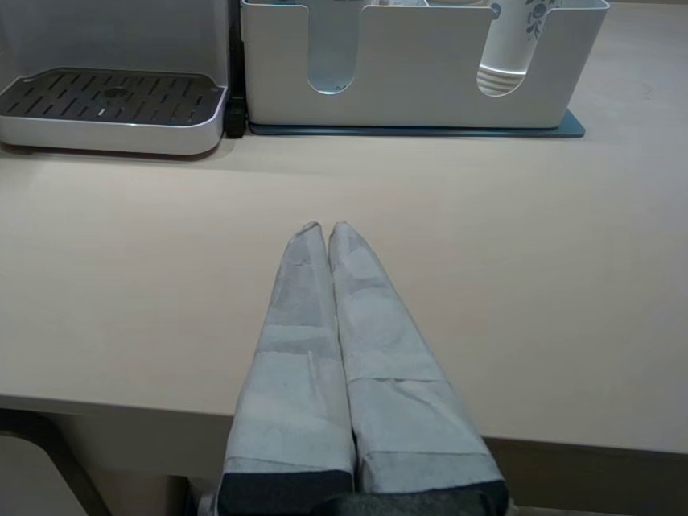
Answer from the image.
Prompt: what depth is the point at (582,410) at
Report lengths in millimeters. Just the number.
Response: 281

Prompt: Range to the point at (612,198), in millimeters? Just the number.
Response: 426

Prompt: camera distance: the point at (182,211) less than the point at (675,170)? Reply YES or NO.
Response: YES.

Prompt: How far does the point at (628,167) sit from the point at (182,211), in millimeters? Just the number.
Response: 366

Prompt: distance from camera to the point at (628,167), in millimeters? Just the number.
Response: 462

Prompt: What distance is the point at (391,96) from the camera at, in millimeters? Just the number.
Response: 451

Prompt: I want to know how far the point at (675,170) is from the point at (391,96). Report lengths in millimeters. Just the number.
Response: 241

